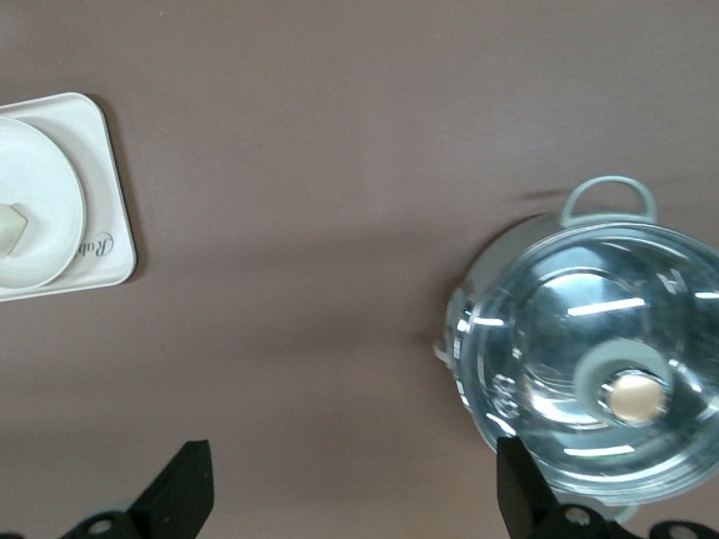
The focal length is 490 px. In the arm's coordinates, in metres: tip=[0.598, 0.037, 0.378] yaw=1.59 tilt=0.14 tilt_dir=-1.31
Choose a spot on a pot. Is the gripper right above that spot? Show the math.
Pot: at (607, 343)
Spot straight below the gripper: (420, 275)
Gap right in the image ≈ 0.151 m
Gap up in the image ≈ -0.026 m
Image right, in the arm's axes = (cos(yaw), sin(yaw)) = (cos(1.59), sin(1.59)) = (-0.019, 1.000)
Image up, in the arm's axes = (-sin(yaw), cos(yaw)) = (-1.000, -0.019)
Move = gap right · image right + gap up · image up = 0.151 · (-0.019, 1.000) + (-0.026) · (-1.000, -0.019) = (0.023, 0.151) m
New position = tip + move = (0.598, 0.037) + (0.023, 0.151) = (0.621, 0.188) m
Distance to move = √(0.023² + 0.151²) = 0.153 m
Lined up (within 0.02 m)? 0.153 ≥ 0.02, so no
